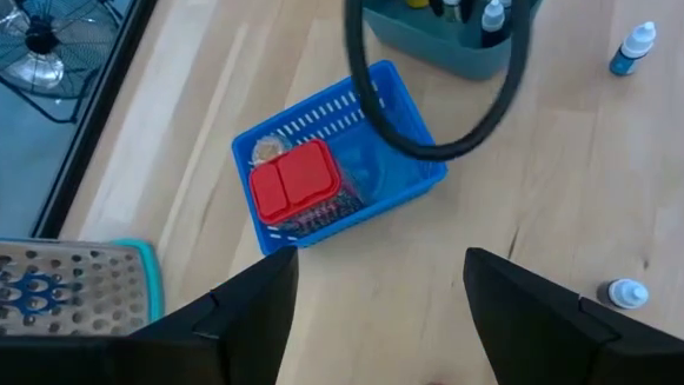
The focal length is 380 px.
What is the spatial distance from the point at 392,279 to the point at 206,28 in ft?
1.22

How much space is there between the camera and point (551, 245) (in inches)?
11.32

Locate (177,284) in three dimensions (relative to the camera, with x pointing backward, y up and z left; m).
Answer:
(-0.379, -0.092, 0.165)

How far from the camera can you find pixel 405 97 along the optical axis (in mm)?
295

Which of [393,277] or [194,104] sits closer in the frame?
[393,277]

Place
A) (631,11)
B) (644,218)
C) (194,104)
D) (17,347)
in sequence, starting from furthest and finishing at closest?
(194,104) > (631,11) > (644,218) > (17,347)

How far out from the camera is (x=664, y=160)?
0.28 meters

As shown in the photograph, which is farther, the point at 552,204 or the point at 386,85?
the point at 386,85

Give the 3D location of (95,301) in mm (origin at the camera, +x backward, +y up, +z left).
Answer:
(-324, -94, 211)

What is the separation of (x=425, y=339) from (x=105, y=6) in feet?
5.65

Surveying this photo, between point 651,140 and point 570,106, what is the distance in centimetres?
6.2

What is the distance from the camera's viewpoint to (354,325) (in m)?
0.32

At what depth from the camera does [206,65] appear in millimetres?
448

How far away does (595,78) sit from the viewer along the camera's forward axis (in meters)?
0.31

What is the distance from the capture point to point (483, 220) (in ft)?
1.01

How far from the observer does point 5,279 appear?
271 mm

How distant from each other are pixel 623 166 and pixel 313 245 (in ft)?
0.84

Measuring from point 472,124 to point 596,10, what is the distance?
14.5 cm

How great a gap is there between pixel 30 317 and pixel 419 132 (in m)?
0.32

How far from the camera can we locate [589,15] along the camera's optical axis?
0.33m

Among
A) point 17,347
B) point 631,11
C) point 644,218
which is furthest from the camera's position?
point 631,11

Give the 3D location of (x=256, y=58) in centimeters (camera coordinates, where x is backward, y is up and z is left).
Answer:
(-42.9, 15.0, 9.6)
